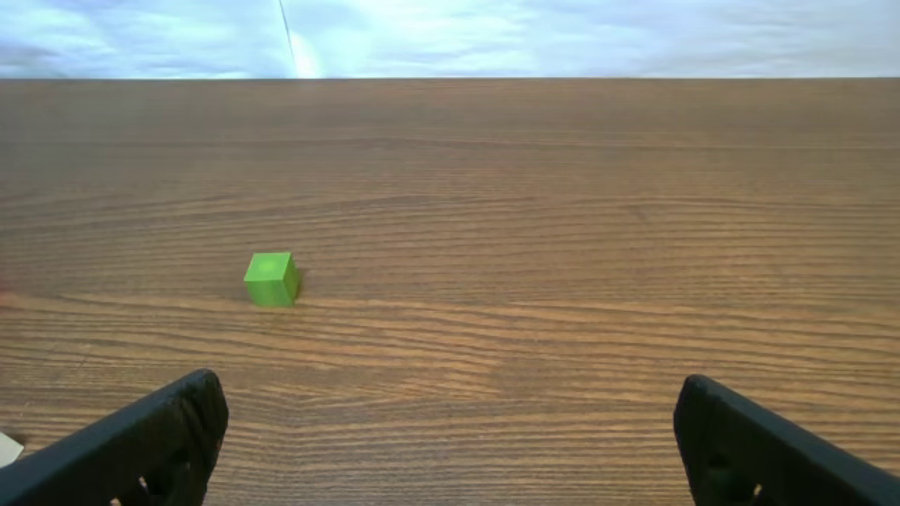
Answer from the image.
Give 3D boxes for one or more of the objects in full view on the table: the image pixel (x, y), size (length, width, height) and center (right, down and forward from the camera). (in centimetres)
green cube: [270, 279]; [3.0, 2.6, 2.2]; [-12.2, 1.9, 31.9] cm

